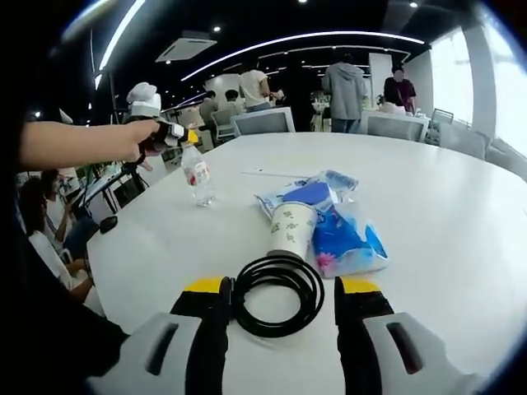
* **measured depth of the white paper cup:** 0.245 m
* **measured depth of the bottle:** 0.367 m
* **measured depth of the blue packet at pixel (347,242):** 0.225 m
* **the white paper cup width across:** 0.060 m
